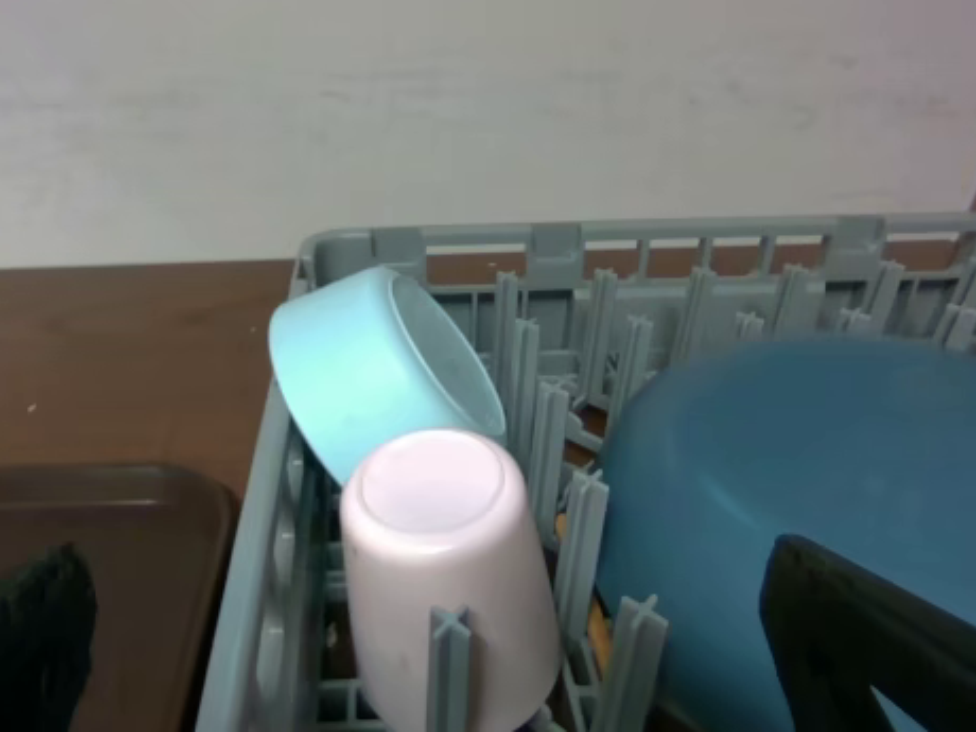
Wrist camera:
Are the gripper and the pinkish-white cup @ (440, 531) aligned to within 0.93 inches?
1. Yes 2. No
2
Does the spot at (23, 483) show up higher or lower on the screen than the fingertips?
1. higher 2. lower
1
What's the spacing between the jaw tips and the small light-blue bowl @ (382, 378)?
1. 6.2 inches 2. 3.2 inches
1
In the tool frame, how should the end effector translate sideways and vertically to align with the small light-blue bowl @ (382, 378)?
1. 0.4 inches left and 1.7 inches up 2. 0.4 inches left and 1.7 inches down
2
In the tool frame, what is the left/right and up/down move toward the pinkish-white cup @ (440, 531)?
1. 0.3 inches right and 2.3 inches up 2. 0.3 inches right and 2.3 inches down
2
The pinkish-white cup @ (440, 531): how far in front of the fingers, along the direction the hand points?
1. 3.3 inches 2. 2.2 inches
1
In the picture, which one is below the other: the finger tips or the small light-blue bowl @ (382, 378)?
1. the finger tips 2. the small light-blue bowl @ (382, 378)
1
